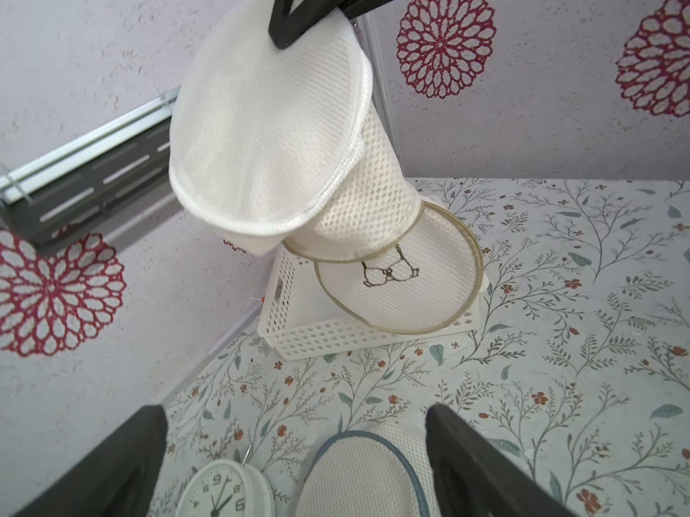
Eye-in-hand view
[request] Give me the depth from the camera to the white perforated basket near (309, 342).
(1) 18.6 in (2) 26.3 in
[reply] 1
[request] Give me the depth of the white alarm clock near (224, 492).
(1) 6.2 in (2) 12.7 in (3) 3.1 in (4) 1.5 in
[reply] 2
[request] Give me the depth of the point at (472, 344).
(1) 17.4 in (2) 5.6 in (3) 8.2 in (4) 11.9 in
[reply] 1
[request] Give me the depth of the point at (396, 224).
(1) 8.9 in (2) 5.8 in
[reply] 1
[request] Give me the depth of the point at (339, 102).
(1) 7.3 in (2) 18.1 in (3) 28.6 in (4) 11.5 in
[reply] 1
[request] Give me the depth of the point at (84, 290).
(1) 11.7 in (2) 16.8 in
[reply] 2
